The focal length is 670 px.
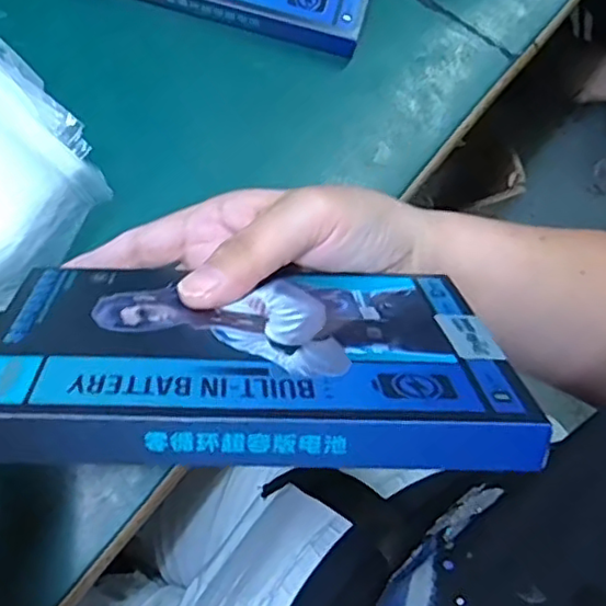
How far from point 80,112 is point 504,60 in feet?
0.79

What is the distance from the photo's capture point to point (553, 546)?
0.654 ft

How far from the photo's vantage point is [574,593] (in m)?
0.19

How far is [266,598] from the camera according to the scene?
1.098 feet

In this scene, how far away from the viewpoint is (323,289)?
0.823ft

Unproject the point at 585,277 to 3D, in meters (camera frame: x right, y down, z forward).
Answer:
(0.119, -0.012, 0.300)

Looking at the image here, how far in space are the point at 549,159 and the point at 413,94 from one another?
0.90 meters

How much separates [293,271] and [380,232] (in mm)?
39

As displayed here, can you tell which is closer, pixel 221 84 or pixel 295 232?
pixel 295 232

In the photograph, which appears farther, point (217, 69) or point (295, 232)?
point (217, 69)

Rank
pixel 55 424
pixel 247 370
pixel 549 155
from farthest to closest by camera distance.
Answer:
pixel 549 155, pixel 247 370, pixel 55 424

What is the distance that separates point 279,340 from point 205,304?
30 mm

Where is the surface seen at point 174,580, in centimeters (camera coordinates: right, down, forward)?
(-9.4, 20.1, 48.7)

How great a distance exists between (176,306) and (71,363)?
4.6 cm

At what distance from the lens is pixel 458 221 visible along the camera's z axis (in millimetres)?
294

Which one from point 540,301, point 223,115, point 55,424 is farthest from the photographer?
point 223,115

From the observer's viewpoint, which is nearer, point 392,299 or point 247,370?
point 247,370

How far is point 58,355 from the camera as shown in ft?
0.65

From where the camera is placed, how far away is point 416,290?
0.842ft

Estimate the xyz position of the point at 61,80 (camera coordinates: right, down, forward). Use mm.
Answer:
(-134, -124, 355)

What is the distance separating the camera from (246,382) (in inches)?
7.67

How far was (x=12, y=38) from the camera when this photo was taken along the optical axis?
1.167ft

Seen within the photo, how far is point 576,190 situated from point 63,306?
1.14 m
